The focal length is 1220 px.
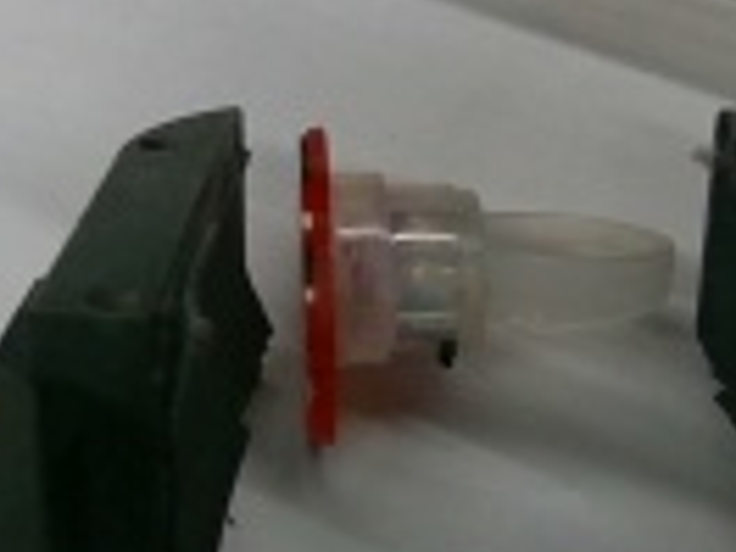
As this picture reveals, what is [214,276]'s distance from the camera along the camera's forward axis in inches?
2.93

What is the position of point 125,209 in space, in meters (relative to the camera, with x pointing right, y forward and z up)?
(-0.015, 0.076, 0.004)

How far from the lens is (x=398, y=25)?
129mm

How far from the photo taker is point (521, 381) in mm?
110

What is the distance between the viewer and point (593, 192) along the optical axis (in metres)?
0.118

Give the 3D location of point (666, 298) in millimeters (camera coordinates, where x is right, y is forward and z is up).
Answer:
(27, 109, -2)

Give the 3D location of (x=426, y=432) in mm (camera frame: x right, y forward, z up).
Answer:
(5, 110, -14)

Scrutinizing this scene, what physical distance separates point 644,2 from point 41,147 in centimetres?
6.6

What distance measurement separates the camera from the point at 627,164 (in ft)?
0.392

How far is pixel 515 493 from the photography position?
10.7 centimetres

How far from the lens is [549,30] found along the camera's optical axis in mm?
127

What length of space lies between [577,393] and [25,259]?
0.180 feet

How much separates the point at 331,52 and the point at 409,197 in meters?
0.042

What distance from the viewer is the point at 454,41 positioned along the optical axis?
0.419ft

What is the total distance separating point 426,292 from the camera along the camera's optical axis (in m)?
0.089
